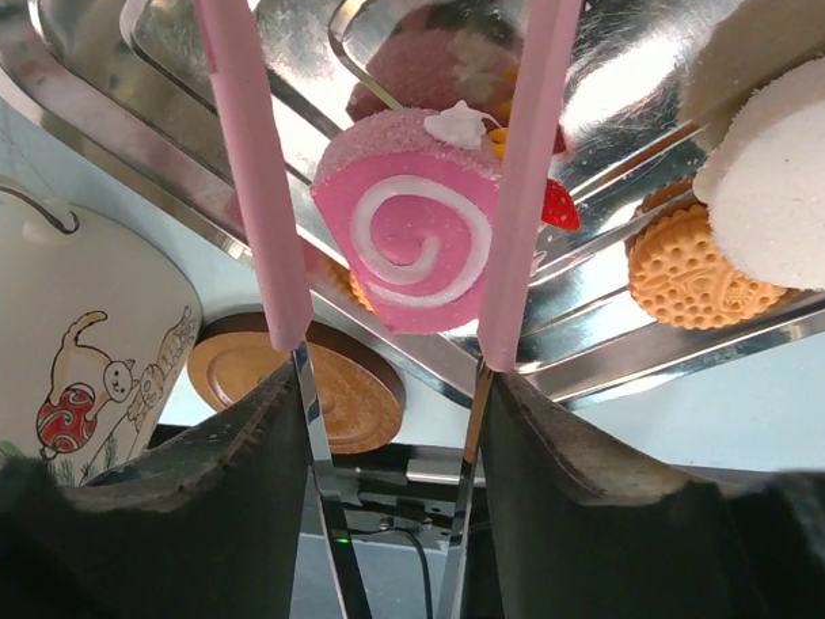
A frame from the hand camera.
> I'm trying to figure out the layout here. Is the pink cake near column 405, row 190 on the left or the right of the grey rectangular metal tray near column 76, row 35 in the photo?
Right.
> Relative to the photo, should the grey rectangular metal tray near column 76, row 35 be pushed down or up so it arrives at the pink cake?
Down.
